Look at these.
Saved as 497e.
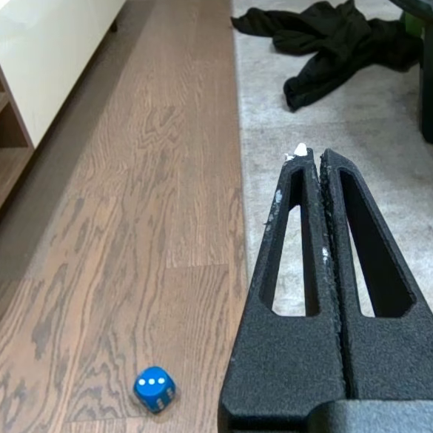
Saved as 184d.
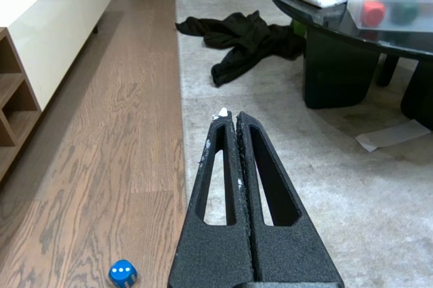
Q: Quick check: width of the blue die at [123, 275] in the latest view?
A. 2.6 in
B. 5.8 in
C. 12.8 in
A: A
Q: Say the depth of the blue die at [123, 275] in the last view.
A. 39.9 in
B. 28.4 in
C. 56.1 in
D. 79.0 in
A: B
